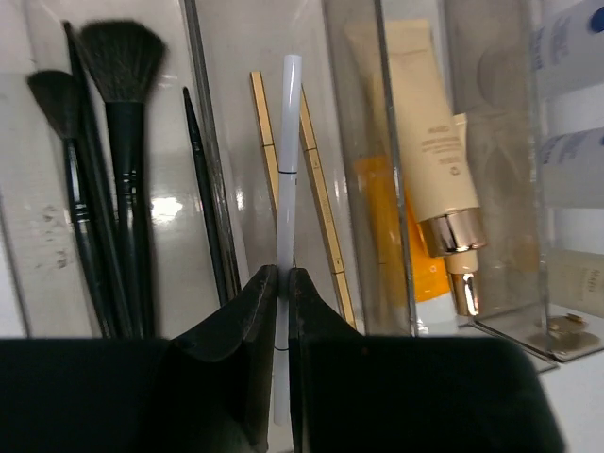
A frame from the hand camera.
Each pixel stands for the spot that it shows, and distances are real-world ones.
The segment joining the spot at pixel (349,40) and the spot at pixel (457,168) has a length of 9 cm.
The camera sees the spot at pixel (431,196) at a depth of 19 cm.
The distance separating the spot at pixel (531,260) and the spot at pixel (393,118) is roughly 11 cm.
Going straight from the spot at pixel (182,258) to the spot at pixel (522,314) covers 20 cm.
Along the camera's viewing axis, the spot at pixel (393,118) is 17 cm out.
